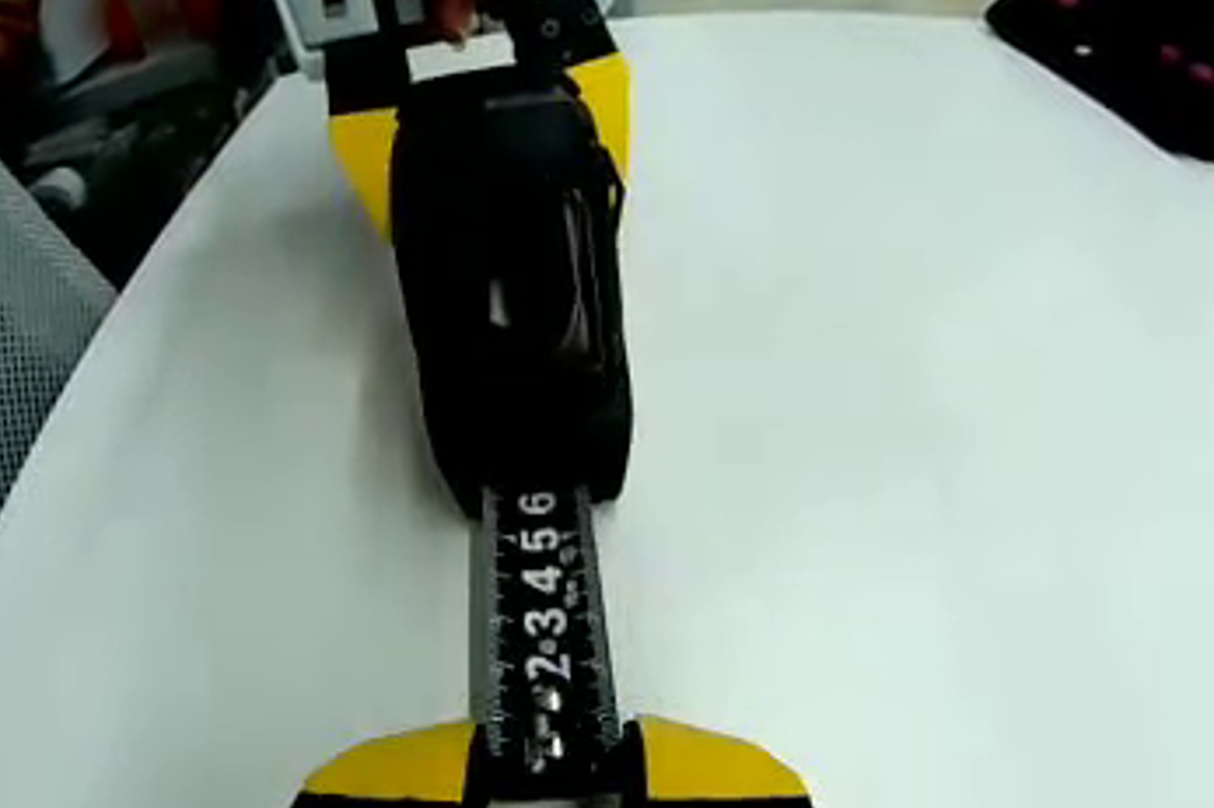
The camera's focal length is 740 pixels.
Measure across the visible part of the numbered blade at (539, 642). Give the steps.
Actual size ≈ 2.2 cm
Opposite edges: (485, 644), (608, 640)
Size in pixels = √((608 - 485)² + (644 - 640)²) = 123 px
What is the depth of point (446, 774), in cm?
8.3
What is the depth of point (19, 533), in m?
0.17
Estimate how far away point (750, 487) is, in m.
0.17
